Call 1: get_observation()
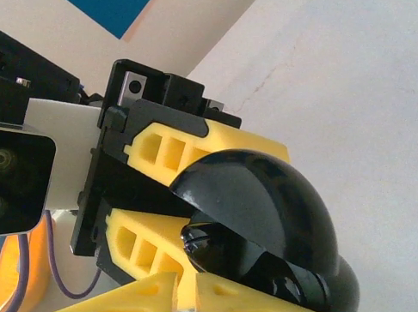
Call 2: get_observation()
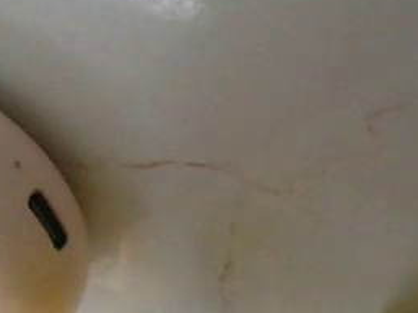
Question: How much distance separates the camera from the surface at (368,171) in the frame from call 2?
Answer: 7.3 centimeters.

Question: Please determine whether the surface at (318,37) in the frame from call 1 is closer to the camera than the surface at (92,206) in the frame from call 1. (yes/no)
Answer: No.

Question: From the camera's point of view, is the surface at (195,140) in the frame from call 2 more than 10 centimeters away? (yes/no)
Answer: No.

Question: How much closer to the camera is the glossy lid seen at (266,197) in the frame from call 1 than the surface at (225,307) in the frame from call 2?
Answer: 3.1 centimeters.

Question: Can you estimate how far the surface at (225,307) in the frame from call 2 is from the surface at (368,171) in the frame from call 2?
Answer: 3.7 centimeters.

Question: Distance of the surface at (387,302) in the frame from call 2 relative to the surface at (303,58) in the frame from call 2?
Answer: 3.8 centimeters.

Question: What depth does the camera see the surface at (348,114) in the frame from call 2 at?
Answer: 6.9 centimeters.

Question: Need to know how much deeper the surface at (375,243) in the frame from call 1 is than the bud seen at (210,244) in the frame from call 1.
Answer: 18.7 centimeters.

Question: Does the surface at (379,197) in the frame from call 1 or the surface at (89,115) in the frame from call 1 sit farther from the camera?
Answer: The surface at (379,197) in the frame from call 1.

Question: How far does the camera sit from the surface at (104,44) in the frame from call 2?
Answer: 7.6 centimeters.

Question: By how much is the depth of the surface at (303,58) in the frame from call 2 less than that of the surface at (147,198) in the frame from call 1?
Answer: 8.6 centimeters.

